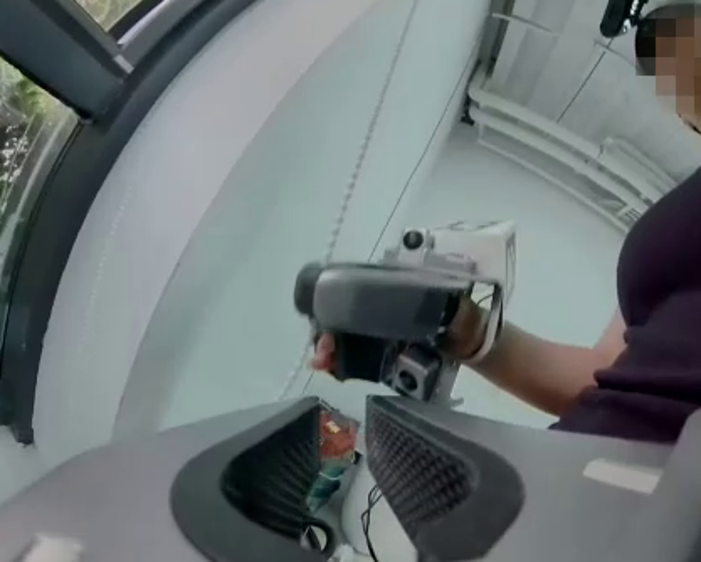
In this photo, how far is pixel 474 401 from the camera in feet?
5.05

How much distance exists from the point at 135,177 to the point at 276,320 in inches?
13.29

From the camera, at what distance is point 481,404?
1529mm

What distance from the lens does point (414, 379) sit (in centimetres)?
17.6

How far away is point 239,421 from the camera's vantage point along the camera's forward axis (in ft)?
0.27

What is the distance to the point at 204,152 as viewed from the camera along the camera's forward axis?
0.23 meters

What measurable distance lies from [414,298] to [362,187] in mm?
514

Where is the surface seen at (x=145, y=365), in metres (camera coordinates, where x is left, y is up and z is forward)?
(0.214, -0.090, 0.217)

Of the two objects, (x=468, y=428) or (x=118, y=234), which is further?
(x=118, y=234)

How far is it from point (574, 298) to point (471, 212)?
1057 mm

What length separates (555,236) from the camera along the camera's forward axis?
1.66 m

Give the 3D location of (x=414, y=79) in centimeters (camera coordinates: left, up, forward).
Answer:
(-15.7, 49.3, 51.3)

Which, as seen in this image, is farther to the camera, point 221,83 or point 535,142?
point 535,142

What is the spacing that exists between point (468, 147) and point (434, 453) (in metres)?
2.30

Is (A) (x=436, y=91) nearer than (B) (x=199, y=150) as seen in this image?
No

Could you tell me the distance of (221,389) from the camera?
387 mm

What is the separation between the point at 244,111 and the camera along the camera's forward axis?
0.23 meters

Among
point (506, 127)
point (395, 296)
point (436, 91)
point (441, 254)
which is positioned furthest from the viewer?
point (506, 127)

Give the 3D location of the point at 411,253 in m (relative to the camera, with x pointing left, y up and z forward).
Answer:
(-0.048, 0.022, 0.196)

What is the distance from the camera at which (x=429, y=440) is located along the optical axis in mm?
71

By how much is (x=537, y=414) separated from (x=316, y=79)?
2186 millimetres

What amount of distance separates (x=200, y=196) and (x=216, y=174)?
26 mm

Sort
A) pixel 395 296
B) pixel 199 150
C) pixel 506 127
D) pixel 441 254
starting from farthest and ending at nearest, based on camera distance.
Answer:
1. pixel 506 127
2. pixel 199 150
3. pixel 441 254
4. pixel 395 296
